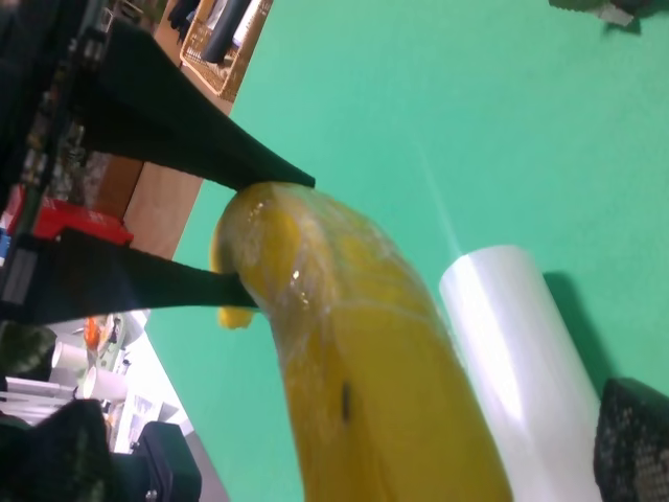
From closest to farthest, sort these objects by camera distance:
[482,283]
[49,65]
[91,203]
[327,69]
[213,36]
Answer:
[49,65]
[482,283]
[327,69]
[213,36]
[91,203]

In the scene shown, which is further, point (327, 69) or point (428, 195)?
point (327, 69)

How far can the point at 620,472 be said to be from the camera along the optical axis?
0.358 ft

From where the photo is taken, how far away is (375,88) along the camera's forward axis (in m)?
0.484

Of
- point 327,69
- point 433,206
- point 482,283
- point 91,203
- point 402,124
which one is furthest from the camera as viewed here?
point 91,203

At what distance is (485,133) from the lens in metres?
0.374

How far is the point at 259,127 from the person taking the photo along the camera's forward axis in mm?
630

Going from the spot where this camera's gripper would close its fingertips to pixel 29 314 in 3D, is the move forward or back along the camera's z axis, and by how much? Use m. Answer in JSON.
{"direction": "forward", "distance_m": 0.037}

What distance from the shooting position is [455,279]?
11.84 inches

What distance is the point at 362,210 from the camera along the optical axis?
0.450 meters

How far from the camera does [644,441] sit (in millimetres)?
101

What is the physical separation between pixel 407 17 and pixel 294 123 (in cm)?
14.4

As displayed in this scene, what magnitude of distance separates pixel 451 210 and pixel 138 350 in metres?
1.224

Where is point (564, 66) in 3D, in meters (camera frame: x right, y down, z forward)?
(0.125, -0.102, 0.342)

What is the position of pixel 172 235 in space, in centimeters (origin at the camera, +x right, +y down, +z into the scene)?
(-78.4, -9.7, 310.8)

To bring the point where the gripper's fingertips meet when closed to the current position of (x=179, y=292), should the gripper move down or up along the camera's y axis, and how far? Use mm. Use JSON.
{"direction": "up", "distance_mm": 21}

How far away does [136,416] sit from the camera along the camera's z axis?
1.336 m

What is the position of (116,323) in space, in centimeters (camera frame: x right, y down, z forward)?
(-58.4, 18.4, 171.6)

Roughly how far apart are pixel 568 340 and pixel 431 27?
26.8 cm

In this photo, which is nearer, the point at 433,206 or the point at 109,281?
the point at 109,281

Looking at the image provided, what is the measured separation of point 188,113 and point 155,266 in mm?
42

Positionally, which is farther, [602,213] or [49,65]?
[602,213]

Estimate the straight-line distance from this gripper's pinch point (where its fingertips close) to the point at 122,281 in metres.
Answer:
0.079

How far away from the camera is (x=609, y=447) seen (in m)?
0.113

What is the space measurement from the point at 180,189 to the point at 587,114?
9.979 feet

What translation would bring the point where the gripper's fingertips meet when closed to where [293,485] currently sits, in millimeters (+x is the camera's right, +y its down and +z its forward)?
(-32, 128, 318)

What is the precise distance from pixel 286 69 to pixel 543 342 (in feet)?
1.436
